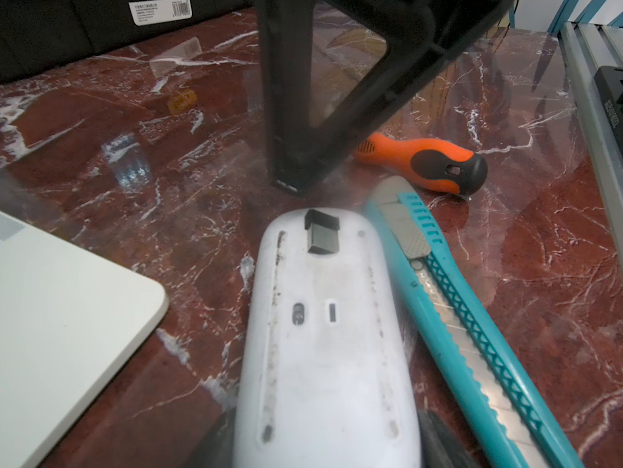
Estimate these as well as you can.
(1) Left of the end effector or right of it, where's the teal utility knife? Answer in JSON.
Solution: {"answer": "right"}
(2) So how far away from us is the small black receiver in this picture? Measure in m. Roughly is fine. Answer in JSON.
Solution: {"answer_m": 0.12}
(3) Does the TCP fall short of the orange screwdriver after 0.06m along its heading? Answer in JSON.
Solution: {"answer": true}
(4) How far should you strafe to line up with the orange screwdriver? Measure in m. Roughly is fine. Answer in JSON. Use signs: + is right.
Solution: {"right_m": 0.06}
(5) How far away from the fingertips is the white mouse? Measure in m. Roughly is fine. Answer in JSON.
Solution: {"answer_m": 0.02}
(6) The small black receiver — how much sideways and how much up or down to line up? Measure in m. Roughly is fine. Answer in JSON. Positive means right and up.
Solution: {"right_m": 0.00, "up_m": 0.04}
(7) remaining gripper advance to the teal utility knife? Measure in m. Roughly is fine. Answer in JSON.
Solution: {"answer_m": 0.02}
